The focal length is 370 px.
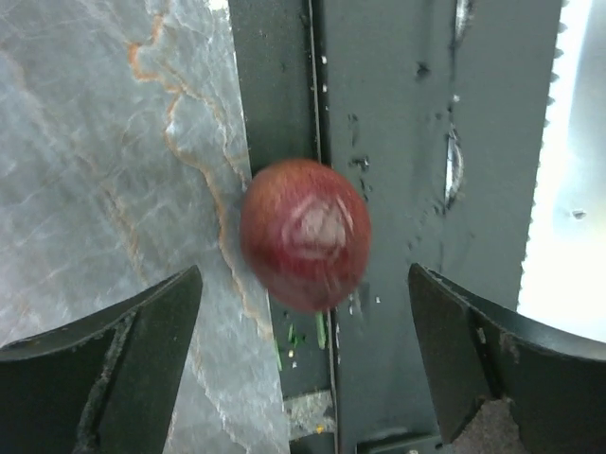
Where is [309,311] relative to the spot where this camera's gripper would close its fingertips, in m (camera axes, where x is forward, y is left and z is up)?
(0.006, -0.002, -0.016)

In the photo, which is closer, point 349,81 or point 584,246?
point 349,81

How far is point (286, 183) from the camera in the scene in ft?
0.449

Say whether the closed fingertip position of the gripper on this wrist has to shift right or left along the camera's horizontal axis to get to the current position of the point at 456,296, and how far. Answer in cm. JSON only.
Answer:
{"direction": "right", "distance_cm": 4.5}

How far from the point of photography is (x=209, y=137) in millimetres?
162

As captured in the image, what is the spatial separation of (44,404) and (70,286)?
131 mm

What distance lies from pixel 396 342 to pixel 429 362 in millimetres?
99

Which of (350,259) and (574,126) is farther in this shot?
(574,126)

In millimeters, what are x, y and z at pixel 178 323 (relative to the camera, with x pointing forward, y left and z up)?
(122, 43, -32)

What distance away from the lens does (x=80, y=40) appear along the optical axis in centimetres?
14.0

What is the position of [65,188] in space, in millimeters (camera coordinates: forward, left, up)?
(158, 104, 17)

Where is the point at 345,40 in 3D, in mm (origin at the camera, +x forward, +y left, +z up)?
(158, -16, 81)

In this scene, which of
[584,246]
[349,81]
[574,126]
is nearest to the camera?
[349,81]

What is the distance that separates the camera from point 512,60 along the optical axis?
0.172m

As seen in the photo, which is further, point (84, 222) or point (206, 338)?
point (206, 338)

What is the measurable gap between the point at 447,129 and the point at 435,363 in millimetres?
112

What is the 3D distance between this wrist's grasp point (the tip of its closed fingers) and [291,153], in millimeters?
60

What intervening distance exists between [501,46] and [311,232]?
12.6cm

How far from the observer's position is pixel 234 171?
0.169 metres

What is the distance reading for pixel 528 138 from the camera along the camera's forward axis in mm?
188

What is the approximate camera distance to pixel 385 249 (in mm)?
197

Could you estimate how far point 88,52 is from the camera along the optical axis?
0.467 ft

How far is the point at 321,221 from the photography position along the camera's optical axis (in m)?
0.136

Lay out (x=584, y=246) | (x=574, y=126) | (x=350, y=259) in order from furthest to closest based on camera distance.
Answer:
(x=584, y=246) → (x=574, y=126) → (x=350, y=259)

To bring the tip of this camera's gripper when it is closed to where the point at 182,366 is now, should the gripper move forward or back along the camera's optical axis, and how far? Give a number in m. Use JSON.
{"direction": "back", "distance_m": 0.023}

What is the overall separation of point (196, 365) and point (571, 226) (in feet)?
0.747

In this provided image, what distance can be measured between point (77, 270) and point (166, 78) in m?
0.097
